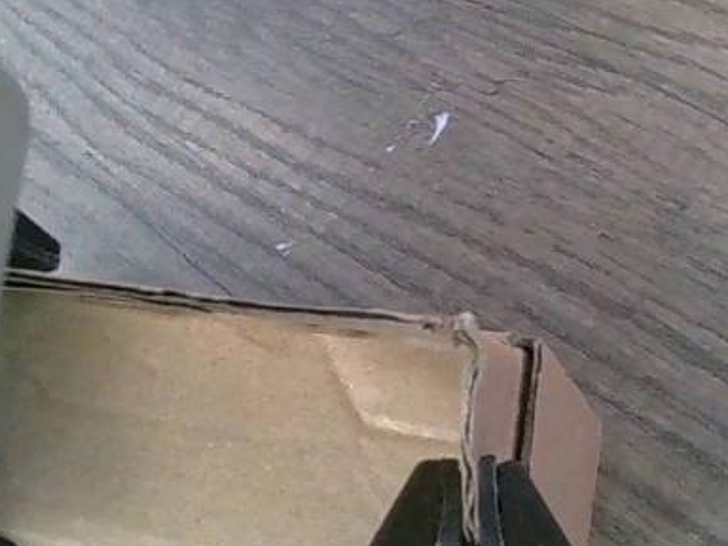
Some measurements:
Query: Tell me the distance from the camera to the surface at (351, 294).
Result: The camera is 23.0 centimeters from the surface at (351, 294).
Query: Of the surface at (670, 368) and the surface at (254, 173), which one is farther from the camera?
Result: The surface at (254, 173).
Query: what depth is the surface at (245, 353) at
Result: Looks like 12.3 centimeters.
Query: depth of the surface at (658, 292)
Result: That's 19.5 centimeters.
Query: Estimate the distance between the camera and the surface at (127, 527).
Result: Looks like 12.2 centimeters.
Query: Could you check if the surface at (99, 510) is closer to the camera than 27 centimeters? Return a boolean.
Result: true
